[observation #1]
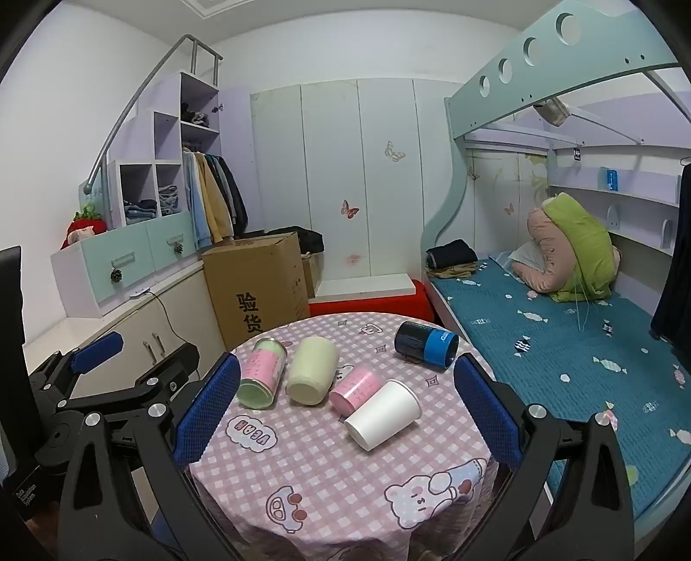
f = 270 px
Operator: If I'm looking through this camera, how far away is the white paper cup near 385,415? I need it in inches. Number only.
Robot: 11.8
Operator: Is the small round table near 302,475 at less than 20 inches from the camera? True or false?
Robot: true
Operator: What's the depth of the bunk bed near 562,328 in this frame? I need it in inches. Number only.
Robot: 34.9
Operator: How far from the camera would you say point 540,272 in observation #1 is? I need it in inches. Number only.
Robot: 49.0
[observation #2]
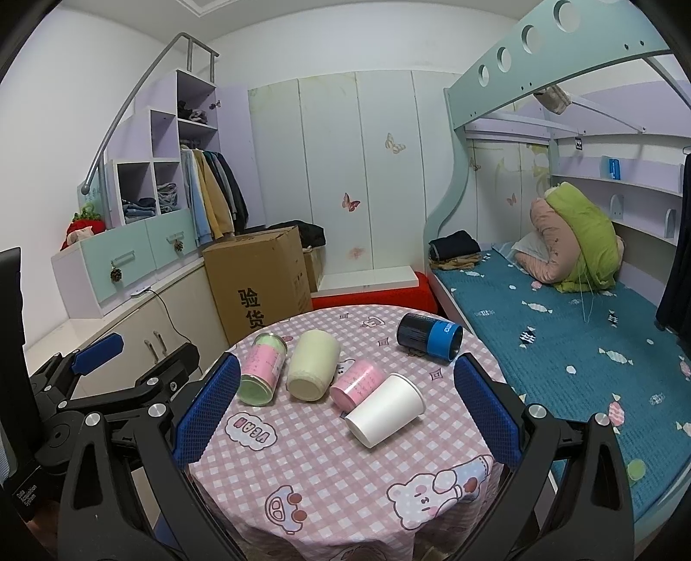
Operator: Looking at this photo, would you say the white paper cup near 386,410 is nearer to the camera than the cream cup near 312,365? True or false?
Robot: true
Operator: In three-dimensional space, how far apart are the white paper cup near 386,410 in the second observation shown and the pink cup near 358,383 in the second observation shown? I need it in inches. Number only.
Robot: 2.7
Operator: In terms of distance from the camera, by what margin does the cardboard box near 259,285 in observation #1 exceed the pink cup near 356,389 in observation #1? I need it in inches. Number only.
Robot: 34.2
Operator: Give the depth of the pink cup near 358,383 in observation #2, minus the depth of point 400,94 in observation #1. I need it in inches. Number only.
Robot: -45.6
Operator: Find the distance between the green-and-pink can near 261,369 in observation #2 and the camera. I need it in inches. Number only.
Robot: 15.5
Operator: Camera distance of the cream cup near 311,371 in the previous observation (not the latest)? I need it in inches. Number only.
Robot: 15.5
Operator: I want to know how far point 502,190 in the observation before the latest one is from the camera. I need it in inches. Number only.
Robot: 65.4
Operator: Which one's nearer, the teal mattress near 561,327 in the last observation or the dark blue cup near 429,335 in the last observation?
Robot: dark blue cup
